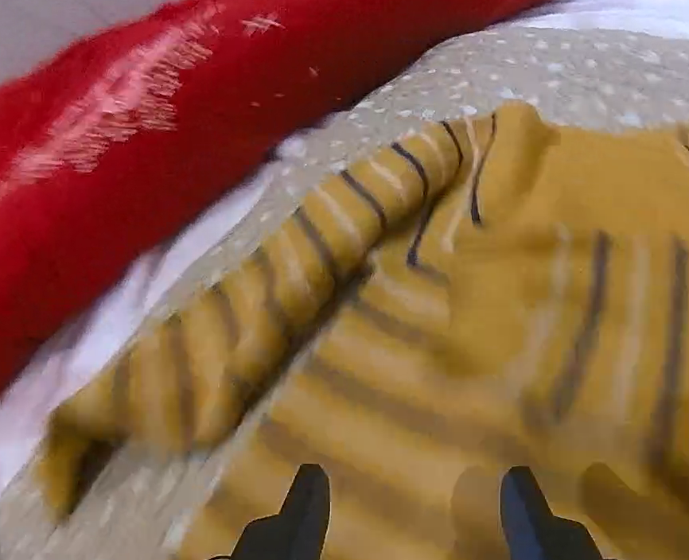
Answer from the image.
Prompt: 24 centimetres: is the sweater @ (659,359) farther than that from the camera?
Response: nope

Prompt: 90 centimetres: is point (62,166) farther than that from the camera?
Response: nope

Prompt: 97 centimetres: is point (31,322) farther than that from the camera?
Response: nope

